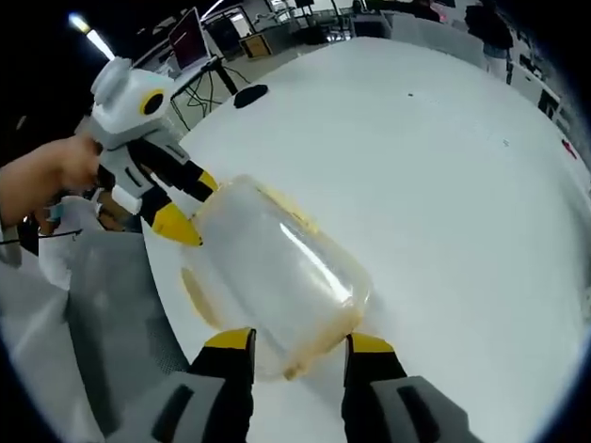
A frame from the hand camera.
- Q: distance between point (327, 390) and point (193, 148)? Use cm.
= 55.5
- Which is nearer to the camera, would you say: point (382, 241) or point (193, 148)?
= point (382, 241)
- How far from the camera would you say point (314, 166) is? Use cm.
= 27.1
- Give me the range from the camera to point (407, 361). Use cm.
= 13.0
- depth check: point (438, 179) vs point (327, 390), which is farther
= point (438, 179)
- Need depth of point (438, 127) from the camera. Use cm.
= 23.8
